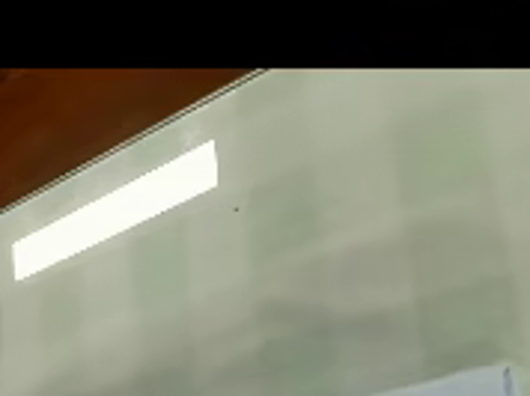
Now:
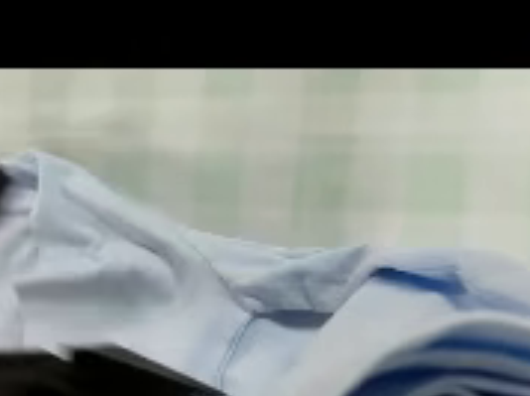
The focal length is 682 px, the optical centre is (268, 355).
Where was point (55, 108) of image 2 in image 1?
out of view
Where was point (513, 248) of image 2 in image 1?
out of view
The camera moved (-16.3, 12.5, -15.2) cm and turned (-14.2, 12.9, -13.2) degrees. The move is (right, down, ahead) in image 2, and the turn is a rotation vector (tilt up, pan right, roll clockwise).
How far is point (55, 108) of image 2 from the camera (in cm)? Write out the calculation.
Match in image 1: out of view, so can't triangulate
Estimated depth ≈ 55.2 cm
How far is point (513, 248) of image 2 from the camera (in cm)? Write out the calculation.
Match in image 1: out of view, so can't triangulate
Estimated depth ≈ 43.1 cm
